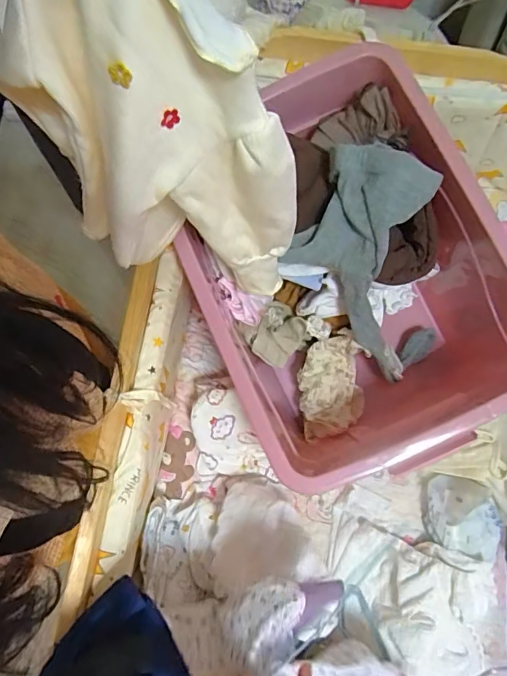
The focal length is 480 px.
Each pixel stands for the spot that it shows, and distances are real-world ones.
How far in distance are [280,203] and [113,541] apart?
0.40 metres

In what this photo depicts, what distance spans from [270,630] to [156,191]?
0.40m

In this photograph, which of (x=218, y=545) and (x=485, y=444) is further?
(x=485, y=444)

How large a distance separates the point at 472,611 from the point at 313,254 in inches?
21.00

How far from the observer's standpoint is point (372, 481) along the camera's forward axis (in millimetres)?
743

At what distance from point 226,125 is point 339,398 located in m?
0.45

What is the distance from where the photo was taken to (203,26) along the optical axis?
0.29 m

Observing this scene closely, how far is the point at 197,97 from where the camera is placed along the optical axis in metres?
0.33

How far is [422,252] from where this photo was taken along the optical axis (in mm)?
596

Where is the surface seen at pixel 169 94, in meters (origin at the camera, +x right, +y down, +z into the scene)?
(-0.056, -0.163, 0.322)

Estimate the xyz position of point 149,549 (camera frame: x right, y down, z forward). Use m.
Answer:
(-0.135, 0.276, 0.627)

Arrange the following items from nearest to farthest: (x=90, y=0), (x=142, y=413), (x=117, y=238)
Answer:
(x=90, y=0)
(x=117, y=238)
(x=142, y=413)

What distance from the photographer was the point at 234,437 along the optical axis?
685mm

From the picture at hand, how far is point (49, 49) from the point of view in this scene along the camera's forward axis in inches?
12.20

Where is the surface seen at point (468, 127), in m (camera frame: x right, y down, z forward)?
(0.313, -0.307, 0.702)

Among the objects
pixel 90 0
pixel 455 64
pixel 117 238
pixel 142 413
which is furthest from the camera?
pixel 455 64

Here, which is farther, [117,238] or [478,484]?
[478,484]

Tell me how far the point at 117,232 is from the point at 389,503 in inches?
22.10

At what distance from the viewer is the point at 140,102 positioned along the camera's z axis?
32.0 centimetres

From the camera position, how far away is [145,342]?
58.5cm

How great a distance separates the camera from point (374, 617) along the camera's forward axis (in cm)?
66.6

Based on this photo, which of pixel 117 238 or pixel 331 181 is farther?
pixel 331 181

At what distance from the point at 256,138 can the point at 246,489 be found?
18.57 inches
